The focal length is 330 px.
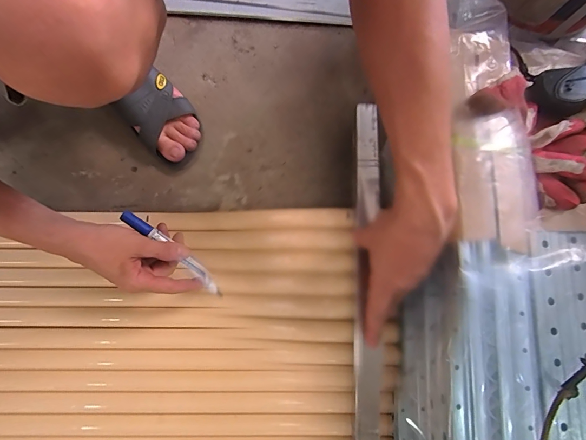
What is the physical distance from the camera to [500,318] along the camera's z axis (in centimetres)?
34.2

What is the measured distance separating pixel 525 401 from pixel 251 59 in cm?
59.4

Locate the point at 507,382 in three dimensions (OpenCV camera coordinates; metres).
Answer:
(0.216, 0.163, 0.330)

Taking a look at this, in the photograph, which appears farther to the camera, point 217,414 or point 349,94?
point 349,94

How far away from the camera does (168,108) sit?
50.5 cm

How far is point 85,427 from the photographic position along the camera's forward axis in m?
0.438

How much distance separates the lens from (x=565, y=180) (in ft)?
1.350

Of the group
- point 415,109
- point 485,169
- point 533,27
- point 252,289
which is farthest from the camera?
point 533,27

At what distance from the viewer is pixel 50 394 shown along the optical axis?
449 mm

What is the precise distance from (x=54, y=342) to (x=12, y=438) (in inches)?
5.07

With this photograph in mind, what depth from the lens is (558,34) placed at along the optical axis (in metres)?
0.536

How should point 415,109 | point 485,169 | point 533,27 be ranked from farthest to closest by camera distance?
1. point 533,27
2. point 485,169
3. point 415,109

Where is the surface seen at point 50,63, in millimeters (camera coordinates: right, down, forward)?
(-119, -77, 161)

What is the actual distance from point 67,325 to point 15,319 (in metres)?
0.076

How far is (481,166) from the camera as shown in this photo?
428mm

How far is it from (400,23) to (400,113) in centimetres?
8.0

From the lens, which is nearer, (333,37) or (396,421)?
(396,421)

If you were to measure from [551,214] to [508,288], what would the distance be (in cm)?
15.6

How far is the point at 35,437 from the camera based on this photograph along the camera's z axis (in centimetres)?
43.8

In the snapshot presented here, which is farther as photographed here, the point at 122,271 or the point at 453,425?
the point at 122,271

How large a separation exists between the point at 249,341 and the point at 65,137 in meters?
0.445

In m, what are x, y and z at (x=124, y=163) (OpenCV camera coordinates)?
(-0.271, -0.091, 0.529)

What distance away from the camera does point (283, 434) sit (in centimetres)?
43.9
